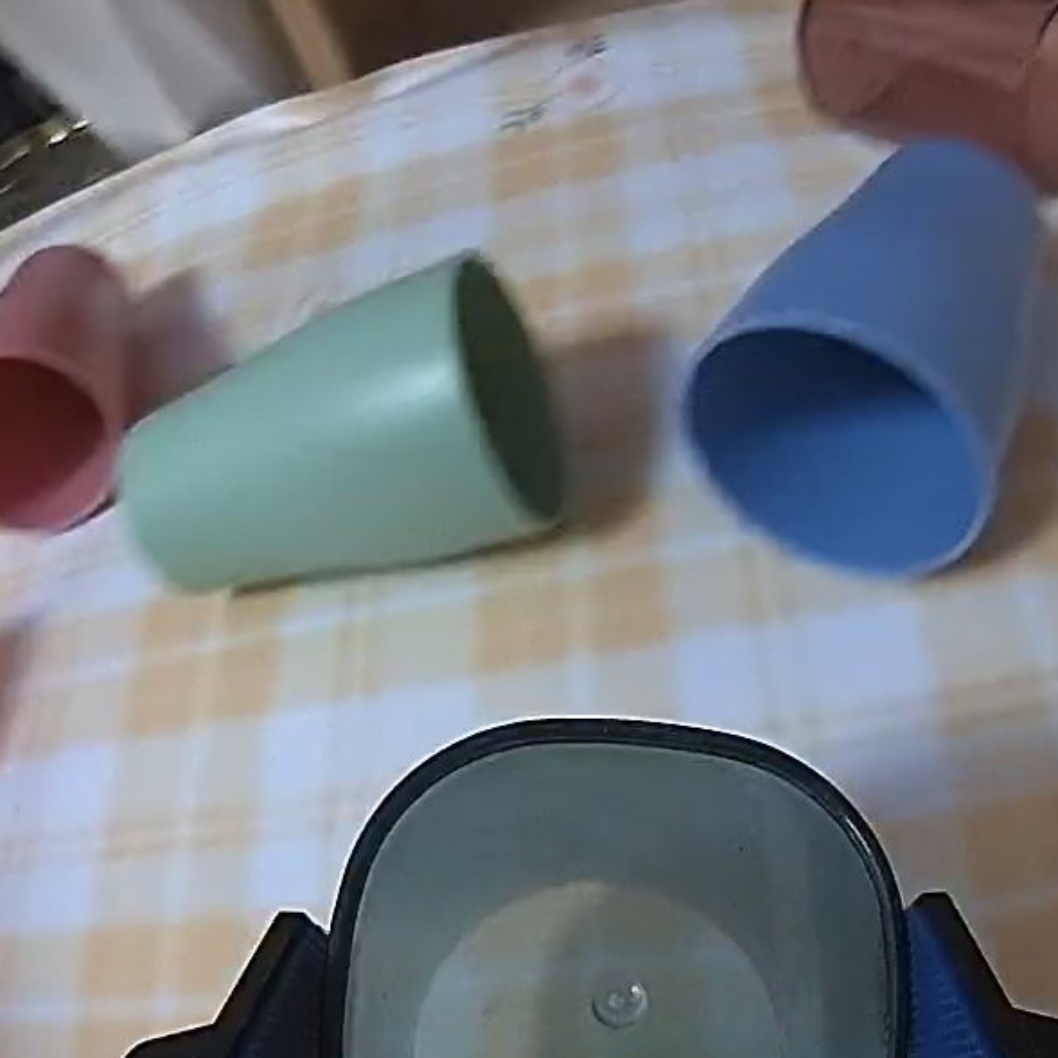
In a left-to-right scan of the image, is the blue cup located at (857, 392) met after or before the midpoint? After
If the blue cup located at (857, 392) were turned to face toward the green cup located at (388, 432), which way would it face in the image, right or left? Left
